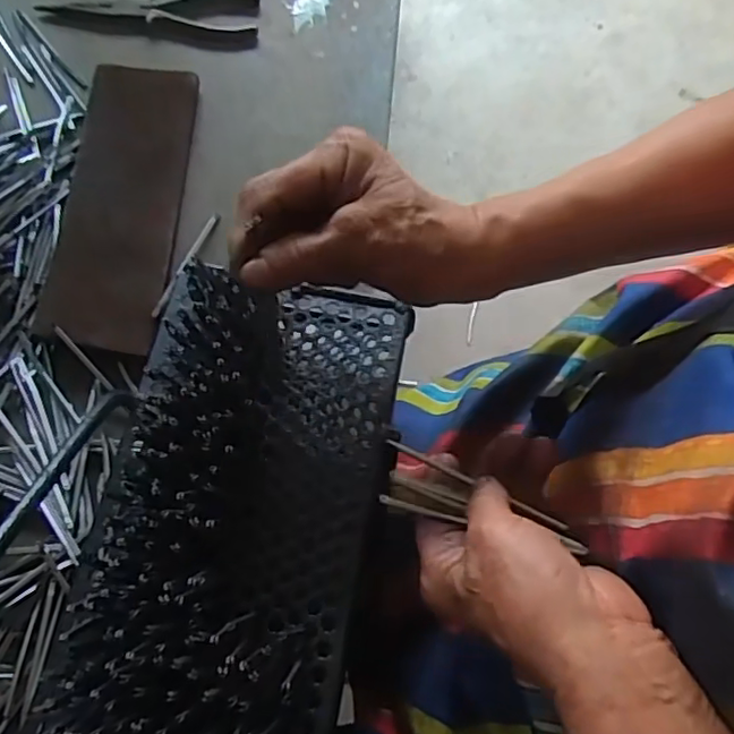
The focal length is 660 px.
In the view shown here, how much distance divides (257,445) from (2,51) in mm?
446

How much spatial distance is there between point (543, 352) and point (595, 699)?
9.80 inches

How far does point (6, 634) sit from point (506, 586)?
32.1cm

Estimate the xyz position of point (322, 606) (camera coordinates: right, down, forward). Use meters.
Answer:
(-0.023, 0.124, 0.340)

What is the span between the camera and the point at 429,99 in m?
1.201

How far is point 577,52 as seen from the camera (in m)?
1.252

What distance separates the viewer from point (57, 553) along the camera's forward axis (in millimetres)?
416

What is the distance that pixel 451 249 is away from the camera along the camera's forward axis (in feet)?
0.984

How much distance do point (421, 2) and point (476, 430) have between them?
1135mm

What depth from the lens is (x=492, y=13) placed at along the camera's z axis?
1277 millimetres

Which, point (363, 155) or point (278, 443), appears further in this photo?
point (278, 443)

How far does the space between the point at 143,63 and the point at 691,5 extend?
1.205 metres

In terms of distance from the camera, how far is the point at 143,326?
0.471 metres

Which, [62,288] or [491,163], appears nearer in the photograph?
[62,288]

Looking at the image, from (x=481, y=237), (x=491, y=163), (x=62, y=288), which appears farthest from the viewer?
(x=491, y=163)

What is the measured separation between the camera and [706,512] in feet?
0.808

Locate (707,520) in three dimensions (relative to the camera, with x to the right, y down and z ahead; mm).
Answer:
(126, 57, 244)

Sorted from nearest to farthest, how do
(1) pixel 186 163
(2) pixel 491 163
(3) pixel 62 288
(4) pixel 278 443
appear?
(4) pixel 278 443 < (3) pixel 62 288 < (1) pixel 186 163 < (2) pixel 491 163

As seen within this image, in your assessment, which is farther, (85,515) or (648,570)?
(85,515)

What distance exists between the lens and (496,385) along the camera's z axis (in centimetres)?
44.0

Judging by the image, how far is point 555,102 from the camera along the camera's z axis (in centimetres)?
120.8

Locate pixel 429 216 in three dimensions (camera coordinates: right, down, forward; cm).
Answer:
(2.8, -6.8, 29.8)

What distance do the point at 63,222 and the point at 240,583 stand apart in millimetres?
316
